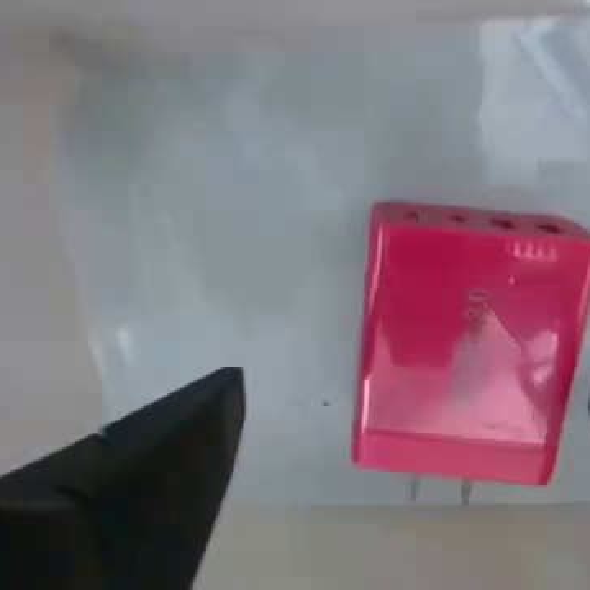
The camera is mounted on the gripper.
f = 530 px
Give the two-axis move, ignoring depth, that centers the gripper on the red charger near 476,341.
right: 1.0 centimetres; up: 1.2 centimetres
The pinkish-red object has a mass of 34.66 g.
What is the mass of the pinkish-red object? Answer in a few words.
34.66 g
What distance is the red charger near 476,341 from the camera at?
10.2 centimetres
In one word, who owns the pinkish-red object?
Unknown
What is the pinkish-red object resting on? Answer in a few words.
A pale grey surface
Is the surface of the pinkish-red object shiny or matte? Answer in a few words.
Shiny, with reflections
